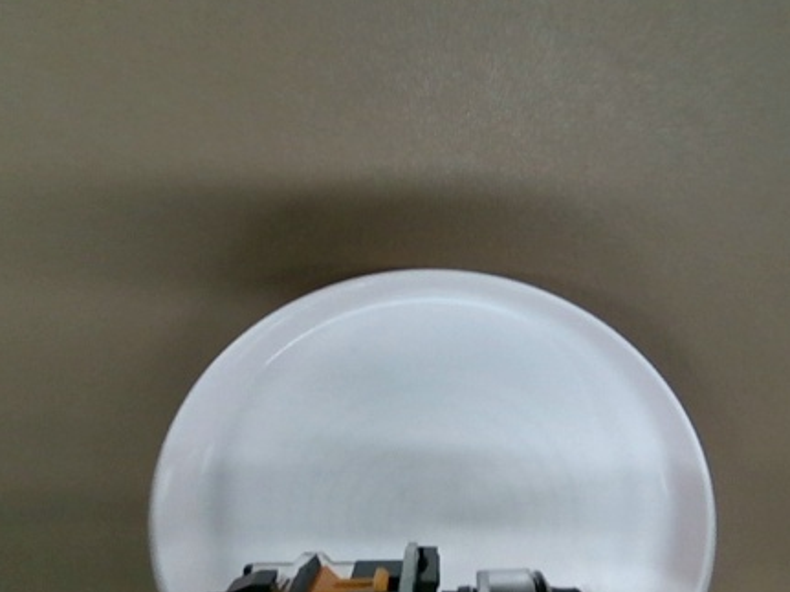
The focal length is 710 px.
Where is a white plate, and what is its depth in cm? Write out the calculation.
Position in the image: (459, 411)
Edge pixels: (170, 435), (709, 480)
Apparent size = √((709 - 170)² + (480 - 435)²) = 541 px
Actual size ≈ 17.1 cm
Depth = focal length · actual size / apparent size = 710 · 17.1 / 541 = 22.4 cm
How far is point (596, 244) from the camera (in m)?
0.220
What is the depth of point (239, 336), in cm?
22.9
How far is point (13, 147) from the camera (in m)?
0.213
